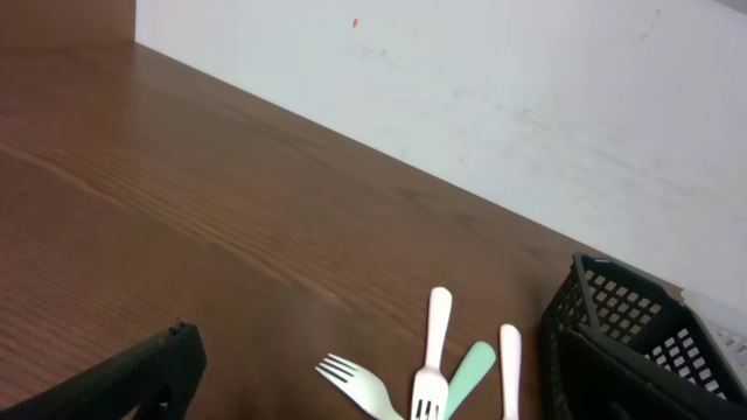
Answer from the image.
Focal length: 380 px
> Relative move from jaws to the forks seen at (434,349)?
51 millimeters to the right, 184 millimeters down, 175 millimeters forward
